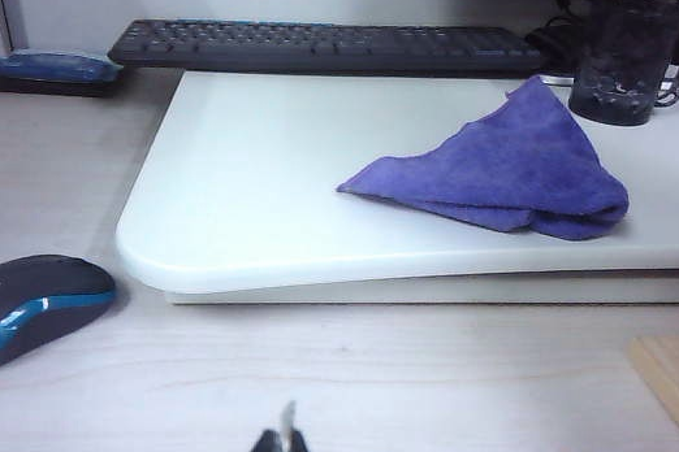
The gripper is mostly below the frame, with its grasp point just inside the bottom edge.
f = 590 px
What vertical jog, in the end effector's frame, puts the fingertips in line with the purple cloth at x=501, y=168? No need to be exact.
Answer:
down by 7 cm
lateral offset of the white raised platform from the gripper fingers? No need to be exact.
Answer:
left by 4 cm
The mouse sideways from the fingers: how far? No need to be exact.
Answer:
left by 16 cm
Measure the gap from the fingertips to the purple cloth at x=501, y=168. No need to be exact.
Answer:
about 30 cm
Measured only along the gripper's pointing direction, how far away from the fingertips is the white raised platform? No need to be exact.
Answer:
about 22 cm
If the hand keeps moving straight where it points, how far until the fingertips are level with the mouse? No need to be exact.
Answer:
about 18 cm
